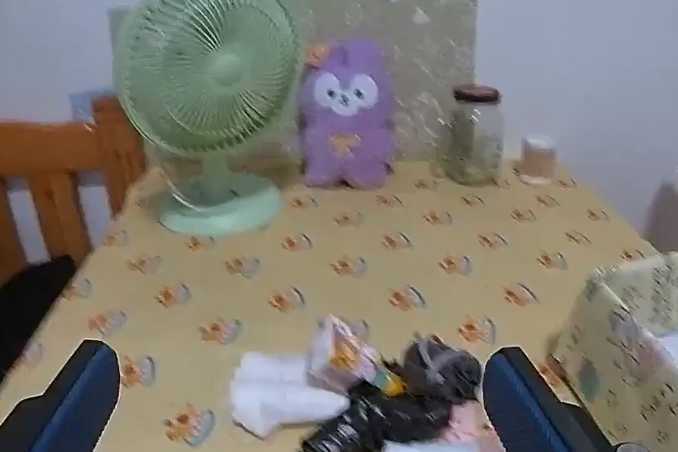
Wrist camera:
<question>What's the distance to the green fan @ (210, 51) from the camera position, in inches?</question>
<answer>The camera is 19.9 inches from the green fan @ (210, 51).</answer>
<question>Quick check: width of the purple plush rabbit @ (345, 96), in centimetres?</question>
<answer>Close to 13.4 centimetres.</answer>
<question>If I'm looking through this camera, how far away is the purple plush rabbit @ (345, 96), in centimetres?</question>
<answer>I'd say 73.5 centimetres.</answer>
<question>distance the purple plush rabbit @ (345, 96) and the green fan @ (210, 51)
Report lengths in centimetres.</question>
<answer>The distance is about 28.1 centimetres.</answer>
